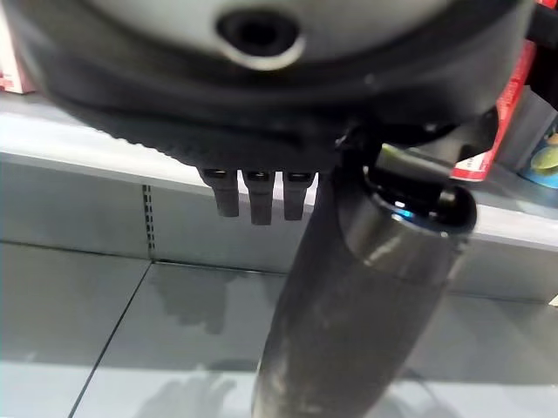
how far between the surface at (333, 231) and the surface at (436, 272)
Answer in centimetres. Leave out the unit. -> 2.8
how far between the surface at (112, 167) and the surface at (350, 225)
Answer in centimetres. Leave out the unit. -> 17.7
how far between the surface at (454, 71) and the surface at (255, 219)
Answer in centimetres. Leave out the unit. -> 13.1
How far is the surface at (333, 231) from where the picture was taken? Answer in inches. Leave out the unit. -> 2.9
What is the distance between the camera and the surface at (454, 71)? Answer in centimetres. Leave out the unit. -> 5.0
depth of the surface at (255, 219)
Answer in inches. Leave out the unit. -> 6.5
